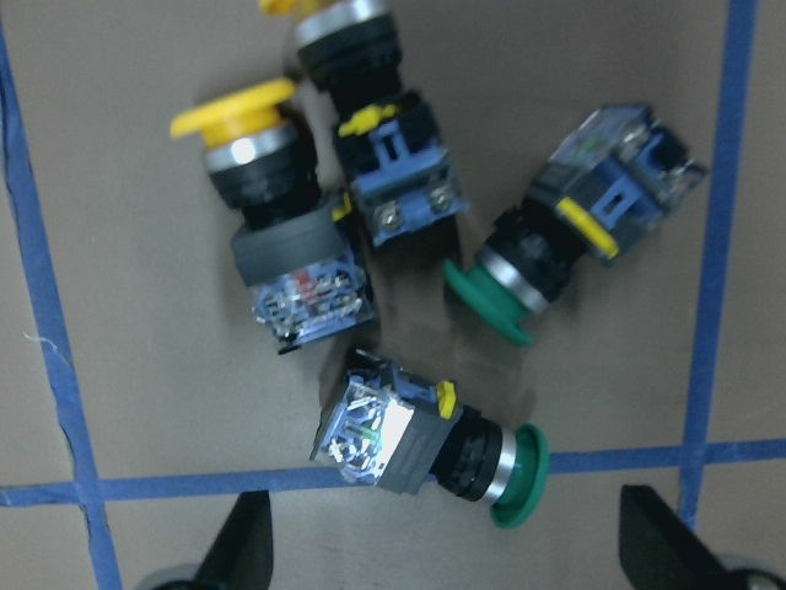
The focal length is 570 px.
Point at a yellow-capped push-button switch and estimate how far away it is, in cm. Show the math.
Pixel: (243, 113)
Edges: (228, 96), (242, 137)
Apparent span = √((242 - 228)² + (137 - 96)²) = 43 px
Actual span ≈ 1.2 cm
Distance = focal length × actual span / apparent span = 570 × 1.2 / 43 = 15.9 cm
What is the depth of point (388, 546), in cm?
22.7
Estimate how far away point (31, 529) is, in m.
0.222
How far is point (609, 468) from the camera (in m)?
0.224
